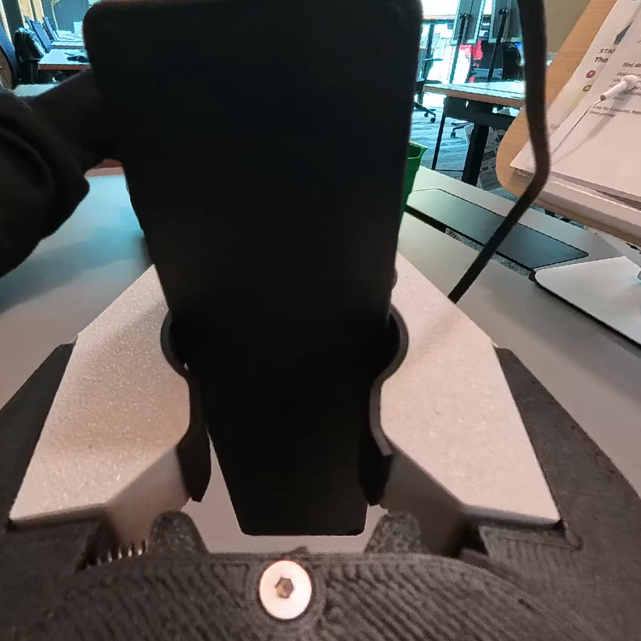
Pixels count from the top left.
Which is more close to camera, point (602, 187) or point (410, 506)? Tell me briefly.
Looks like point (410, 506).
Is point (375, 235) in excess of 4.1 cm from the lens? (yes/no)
Yes
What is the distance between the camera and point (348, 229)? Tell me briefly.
Around 8.0 cm.
